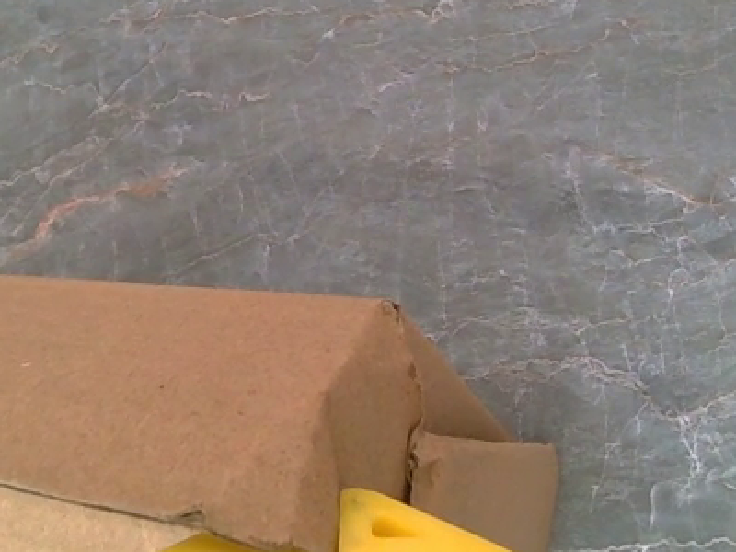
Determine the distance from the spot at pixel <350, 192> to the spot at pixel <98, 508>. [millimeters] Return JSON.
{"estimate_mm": 215}
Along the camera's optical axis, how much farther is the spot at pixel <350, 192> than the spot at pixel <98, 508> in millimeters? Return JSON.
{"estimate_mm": 204}
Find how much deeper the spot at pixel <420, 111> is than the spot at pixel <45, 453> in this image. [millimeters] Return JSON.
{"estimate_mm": 190}
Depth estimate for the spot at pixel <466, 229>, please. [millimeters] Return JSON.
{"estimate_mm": 274}
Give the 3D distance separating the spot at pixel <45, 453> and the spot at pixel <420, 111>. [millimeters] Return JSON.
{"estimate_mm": 221}
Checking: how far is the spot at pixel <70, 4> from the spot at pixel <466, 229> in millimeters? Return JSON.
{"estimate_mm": 250}
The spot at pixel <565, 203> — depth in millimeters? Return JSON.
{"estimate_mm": 262}
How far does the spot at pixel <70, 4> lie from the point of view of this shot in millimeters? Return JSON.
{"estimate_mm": 369}
